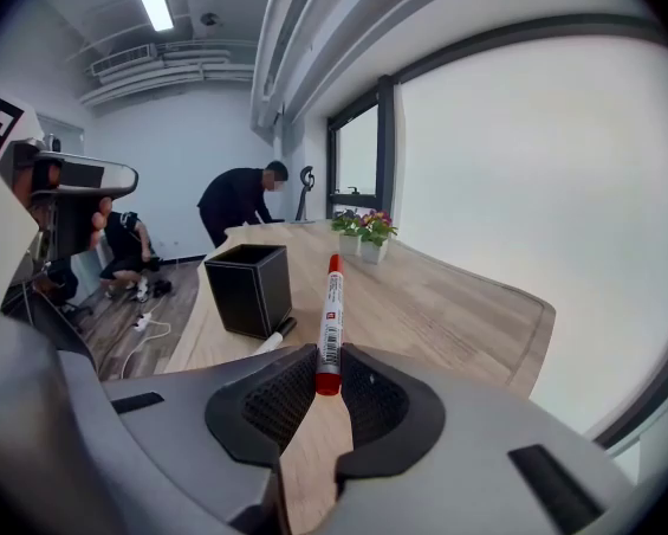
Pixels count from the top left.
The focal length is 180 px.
[request] How far is the marker at column 330, row 326 from where the picture was taken (centimetres)? Roughly is fine. Spell it out.
[reply] twelve centimetres
[request] The spot at column 381, row 200 closer than 230 centimetres to the lens?
[reply] yes
[request] Ranking the spot at column 212, row 165 and the spot at column 433, row 318 by distance from the camera, which comes out farther?
[reply] the spot at column 212, row 165
[request] What's the straight distance from the spot at column 309, row 104 over to the marker at column 330, row 326 (centimetres)? Roughly is fine. Spell it out.
[reply] two hundred nine centimetres
[request] Length of the straight line joining the spot at column 416, row 155 and the spot at column 406, row 297 (centimetres)? Roughly is fine. Spell it out.
[reply] ninety-nine centimetres
[request] Who is nearer to the camera, the spot at column 448, row 287 or the spot at column 309, row 104?
[reply] the spot at column 448, row 287
[request] is the spot at column 416, row 155 more distant from the lens than the spot at column 406, row 297
[reply] yes
